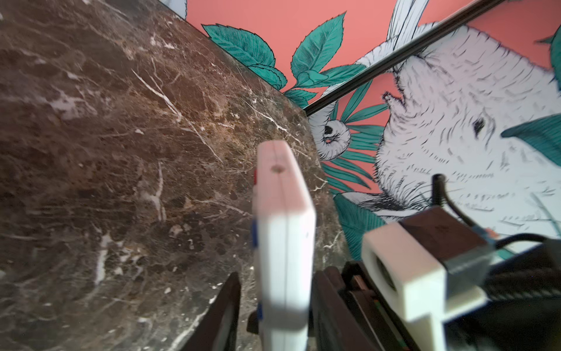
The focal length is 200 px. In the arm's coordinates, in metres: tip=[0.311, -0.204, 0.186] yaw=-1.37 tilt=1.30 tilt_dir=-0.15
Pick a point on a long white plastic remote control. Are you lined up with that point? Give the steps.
Long white plastic remote control: pixel (277, 271)
Spot straight below the gripper: (121, 308)
Error right in the picture ≈ -0.023 m (as if seen from straight overhead; perspective puts the point's pixel right of the landing spot)
Error up in the picture ≈ -0.001 m
Picture right, in the arm's axes = (cos(yaw), sin(yaw)) = (cos(-1.37), sin(-1.37)) = (0.199, -0.980)
Picture up, in the arm's axes = (-sin(yaw), cos(yaw)) = (0.980, 0.199)
Move = error right × picture right + error up × picture up = -0.023 × (0.199, -0.980) + (-0.001) × (0.980, 0.199) = (-0.006, 0.022) m
New position = tip + move = (0.311, -0.204) + (-0.006, 0.022) = (0.305, -0.182) m
Distance to move = √((-0.006)² + 0.022²) = 0.023 m
Lined up (within 0.02 m)? 0.023 ≥ 0.02, so no
